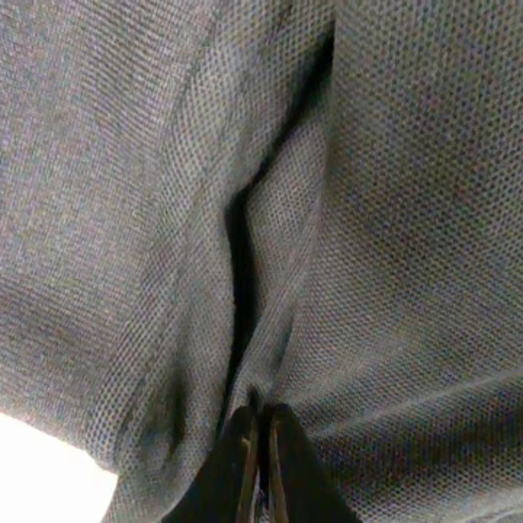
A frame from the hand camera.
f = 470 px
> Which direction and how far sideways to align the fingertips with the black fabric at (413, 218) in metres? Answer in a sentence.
Relative to the jaws, the side-to-side position of the black fabric at (413, 218) is 0.025 meters right.
